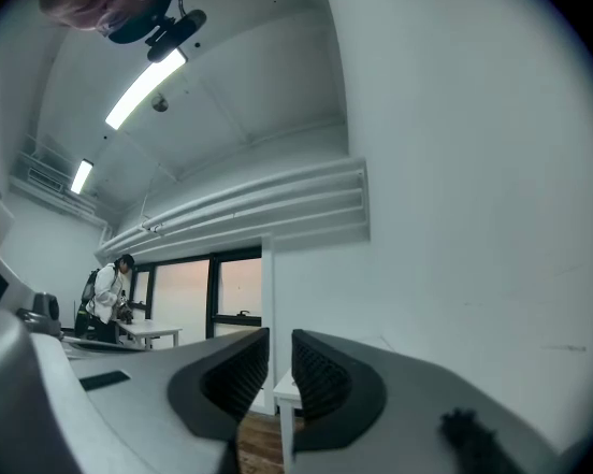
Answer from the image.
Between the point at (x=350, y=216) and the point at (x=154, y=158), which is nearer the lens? point at (x=350, y=216)
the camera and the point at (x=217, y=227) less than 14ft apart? Yes
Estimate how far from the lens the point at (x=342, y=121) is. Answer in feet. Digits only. 6.4
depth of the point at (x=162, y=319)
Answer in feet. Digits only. 6.4
